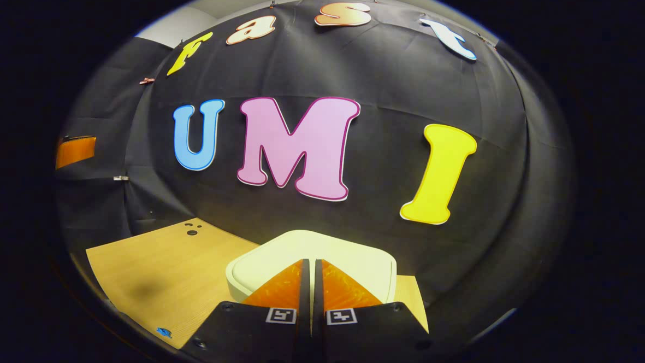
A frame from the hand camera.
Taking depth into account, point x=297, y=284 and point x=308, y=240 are 20.1 centimetres apart.
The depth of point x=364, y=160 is 41.3 centimetres.
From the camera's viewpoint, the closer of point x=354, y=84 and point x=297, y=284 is point x=297, y=284.
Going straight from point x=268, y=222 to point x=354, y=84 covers 54.7 centimetres.
